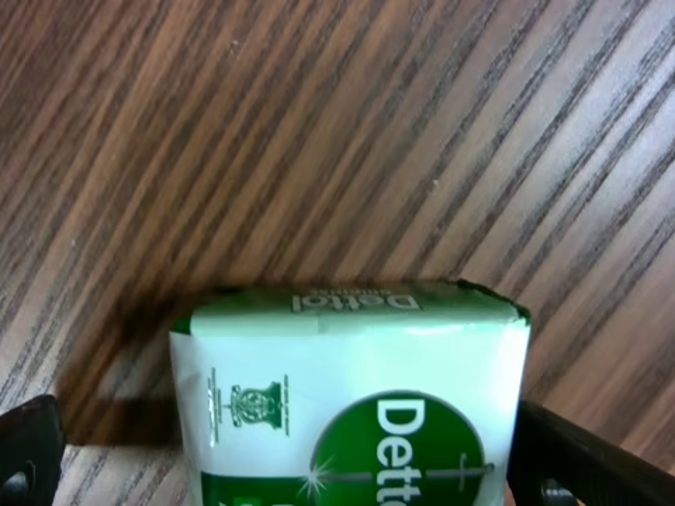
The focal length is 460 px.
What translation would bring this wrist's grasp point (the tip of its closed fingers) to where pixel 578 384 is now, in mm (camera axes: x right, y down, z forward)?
(61, -7, 8)

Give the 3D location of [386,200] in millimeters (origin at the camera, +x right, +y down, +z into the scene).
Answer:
(9, -10, 90)

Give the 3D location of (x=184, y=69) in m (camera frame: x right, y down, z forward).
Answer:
(-0.028, -0.034, 0.081)

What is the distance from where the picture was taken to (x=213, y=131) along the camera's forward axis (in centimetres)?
8.4

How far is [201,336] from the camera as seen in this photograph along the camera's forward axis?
0.218 feet

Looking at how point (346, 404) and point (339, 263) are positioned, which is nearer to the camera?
point (346, 404)

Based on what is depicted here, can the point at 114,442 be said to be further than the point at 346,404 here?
Yes

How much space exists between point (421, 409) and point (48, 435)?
71 mm

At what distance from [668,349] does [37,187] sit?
0.132 meters

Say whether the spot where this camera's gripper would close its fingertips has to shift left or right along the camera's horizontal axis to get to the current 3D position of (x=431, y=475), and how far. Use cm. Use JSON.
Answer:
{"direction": "right", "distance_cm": 2.5}

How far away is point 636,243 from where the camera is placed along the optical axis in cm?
9.7

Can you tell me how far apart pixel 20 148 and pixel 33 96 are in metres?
0.010

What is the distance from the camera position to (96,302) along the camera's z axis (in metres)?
0.087

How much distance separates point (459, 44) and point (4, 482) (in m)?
0.110

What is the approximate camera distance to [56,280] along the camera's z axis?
3.34 inches

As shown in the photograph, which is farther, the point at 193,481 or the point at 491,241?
the point at 491,241

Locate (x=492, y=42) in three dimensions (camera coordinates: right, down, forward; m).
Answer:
(0.028, -0.039, 0.087)

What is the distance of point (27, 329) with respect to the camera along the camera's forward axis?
3.39 inches

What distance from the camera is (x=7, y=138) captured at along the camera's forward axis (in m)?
0.079

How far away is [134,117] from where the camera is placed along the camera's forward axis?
81mm

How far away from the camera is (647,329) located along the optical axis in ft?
0.332

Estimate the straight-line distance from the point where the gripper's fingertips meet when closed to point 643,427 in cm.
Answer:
7.7

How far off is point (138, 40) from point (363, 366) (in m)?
0.069

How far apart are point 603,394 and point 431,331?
0.186ft
